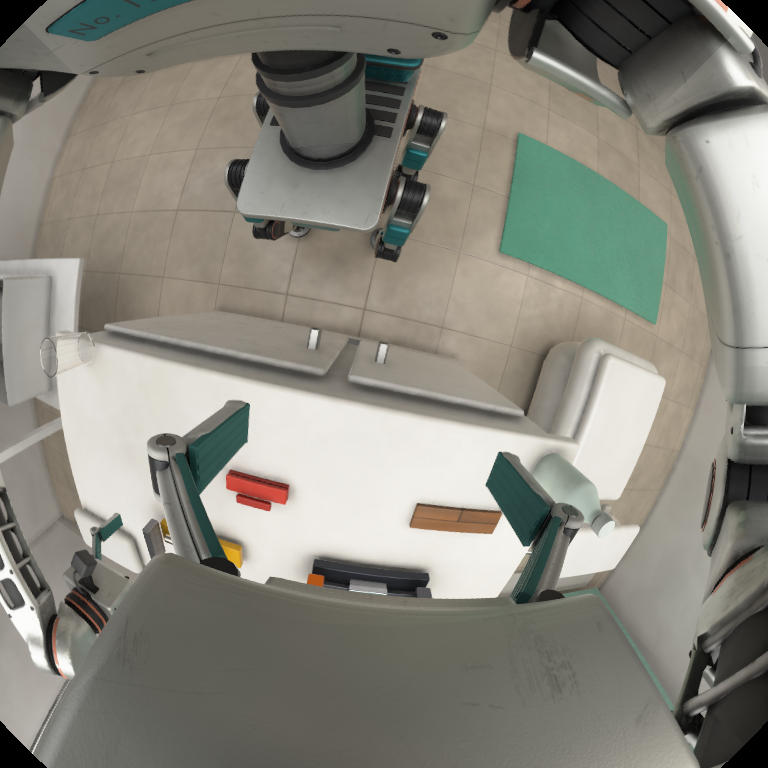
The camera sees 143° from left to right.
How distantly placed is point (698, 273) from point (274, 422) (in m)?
2.31

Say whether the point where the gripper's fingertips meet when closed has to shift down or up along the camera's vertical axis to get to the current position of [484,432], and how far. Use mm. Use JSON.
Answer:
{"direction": "down", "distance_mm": 38}

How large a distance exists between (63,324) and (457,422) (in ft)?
3.97

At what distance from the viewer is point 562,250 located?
105.1 cm

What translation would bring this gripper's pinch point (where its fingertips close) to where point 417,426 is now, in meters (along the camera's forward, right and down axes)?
(0.275, 0.054, 0.025)

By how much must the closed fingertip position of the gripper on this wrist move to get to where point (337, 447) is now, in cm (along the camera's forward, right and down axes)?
(27.8, -6.3, 5.8)

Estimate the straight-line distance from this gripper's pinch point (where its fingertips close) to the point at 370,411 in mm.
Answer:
267

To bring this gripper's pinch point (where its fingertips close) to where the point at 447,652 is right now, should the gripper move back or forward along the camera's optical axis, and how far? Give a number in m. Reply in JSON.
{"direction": "back", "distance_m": 0.134}

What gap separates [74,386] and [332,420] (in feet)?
1.85

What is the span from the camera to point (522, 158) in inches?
37.28

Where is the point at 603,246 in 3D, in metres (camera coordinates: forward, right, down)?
(1.044, 0.990, -0.620)

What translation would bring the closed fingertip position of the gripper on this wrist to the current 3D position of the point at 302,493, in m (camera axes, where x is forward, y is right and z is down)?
(0.298, -0.127, 0.141)

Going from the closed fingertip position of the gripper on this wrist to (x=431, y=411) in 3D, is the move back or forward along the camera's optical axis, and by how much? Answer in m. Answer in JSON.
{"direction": "forward", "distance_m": 0.304}

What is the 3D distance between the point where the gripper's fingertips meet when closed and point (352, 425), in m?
0.27

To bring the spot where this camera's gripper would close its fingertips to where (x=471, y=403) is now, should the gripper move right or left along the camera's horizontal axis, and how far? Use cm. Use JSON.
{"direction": "right", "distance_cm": 16.6}

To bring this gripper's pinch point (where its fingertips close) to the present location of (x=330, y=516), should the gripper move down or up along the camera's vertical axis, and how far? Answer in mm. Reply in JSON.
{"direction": "down", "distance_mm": 186}

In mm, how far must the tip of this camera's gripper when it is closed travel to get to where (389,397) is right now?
359

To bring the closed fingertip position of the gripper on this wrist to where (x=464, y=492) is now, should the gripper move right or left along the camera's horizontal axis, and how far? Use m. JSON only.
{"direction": "right", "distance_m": 0.139}

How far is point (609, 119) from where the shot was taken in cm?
87.0

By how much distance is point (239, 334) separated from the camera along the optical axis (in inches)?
26.41
